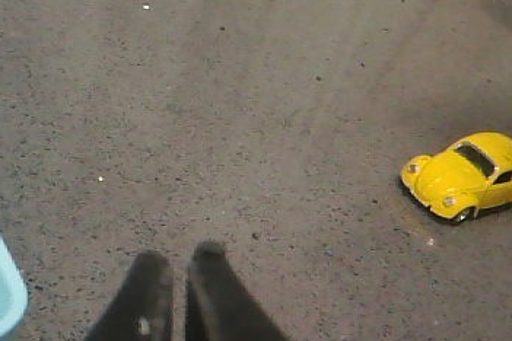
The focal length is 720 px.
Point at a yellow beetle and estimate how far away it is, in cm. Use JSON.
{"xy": [485, 171], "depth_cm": 44.8}
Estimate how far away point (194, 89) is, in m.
0.500
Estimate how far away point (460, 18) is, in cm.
74.8
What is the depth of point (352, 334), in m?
0.360
